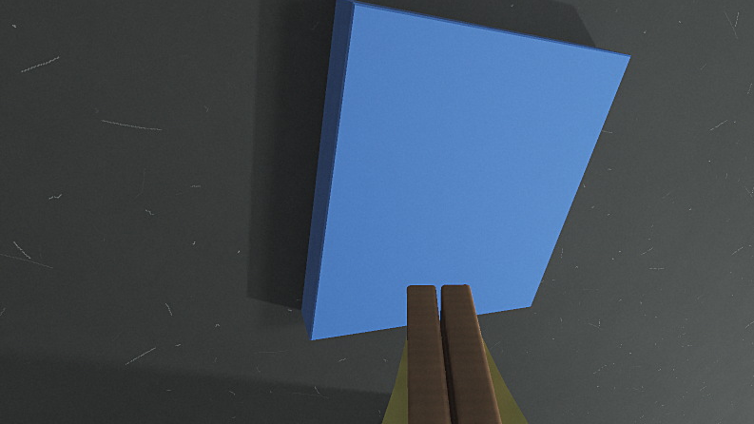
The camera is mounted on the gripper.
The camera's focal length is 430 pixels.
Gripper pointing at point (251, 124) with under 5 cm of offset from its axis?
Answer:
no
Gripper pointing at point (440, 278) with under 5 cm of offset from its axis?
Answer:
no
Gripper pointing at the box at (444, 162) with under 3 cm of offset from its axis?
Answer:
yes
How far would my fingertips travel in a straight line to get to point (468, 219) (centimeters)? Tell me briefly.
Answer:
My estimate: 13.3 cm.
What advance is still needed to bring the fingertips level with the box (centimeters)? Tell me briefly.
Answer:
Estimated 11.4 cm.
